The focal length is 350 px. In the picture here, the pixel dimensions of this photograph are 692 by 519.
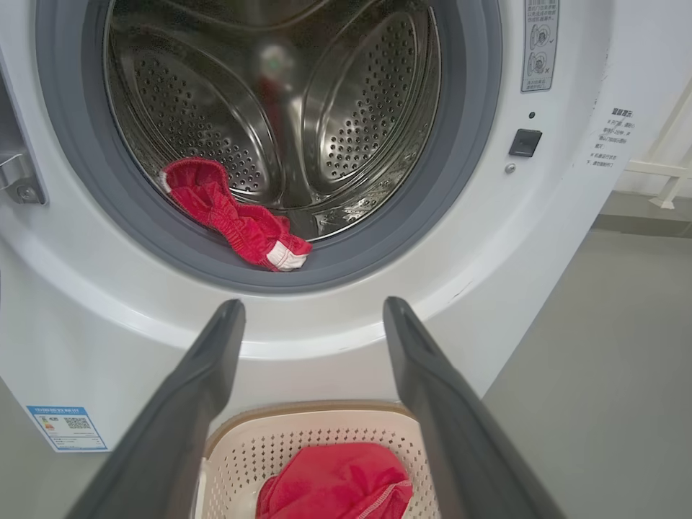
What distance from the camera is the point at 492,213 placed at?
0.329 meters

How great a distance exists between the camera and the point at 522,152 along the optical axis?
0.301 m

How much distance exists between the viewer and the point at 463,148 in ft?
0.995

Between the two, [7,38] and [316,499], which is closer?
[7,38]

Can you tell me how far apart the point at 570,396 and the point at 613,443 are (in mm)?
99

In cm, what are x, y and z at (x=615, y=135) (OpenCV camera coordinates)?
(20.5, -9.4, 28.5)

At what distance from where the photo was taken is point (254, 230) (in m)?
0.347

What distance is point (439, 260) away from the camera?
13.94 inches

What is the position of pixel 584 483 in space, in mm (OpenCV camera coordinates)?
(380, 356, 559)

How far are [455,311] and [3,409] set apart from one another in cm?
59.9

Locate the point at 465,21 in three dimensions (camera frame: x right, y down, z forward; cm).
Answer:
(8.3, -16.6, 25.6)

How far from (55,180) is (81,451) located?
36.6cm

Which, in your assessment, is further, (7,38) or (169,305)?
(169,305)

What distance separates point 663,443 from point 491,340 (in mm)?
563

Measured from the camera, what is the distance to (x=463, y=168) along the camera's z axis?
1.021 feet

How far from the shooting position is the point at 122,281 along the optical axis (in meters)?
0.307

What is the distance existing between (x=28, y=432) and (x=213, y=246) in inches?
14.95

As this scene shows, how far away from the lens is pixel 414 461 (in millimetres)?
457

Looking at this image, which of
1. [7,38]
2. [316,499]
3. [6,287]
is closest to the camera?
[7,38]

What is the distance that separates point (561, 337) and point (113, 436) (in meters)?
0.906

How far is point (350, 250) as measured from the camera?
35.6cm

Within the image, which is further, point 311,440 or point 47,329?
point 311,440

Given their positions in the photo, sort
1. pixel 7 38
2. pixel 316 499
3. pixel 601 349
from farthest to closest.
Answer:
pixel 601 349 → pixel 316 499 → pixel 7 38
